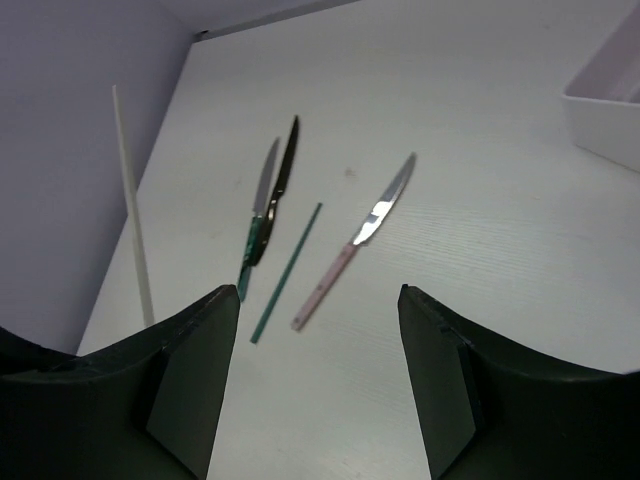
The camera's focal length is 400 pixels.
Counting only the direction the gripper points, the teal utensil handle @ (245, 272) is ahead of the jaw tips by 22.0cm.
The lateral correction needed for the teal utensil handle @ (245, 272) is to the left.
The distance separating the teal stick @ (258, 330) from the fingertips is 34.5cm.
